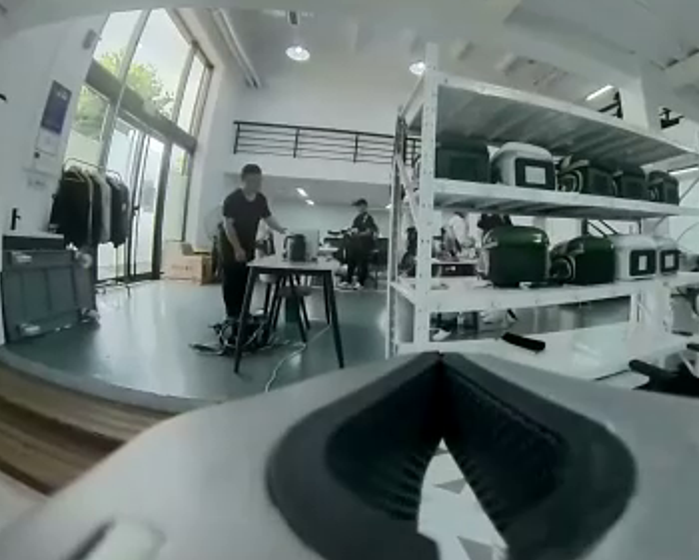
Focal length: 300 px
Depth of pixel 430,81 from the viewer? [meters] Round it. ~0.90 m
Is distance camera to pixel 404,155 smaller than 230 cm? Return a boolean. true
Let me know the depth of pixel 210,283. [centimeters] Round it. ~532 cm
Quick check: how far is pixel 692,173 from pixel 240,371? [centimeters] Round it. ~659 cm
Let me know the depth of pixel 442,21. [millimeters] ~1332 mm
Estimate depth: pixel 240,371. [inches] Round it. ~84 in
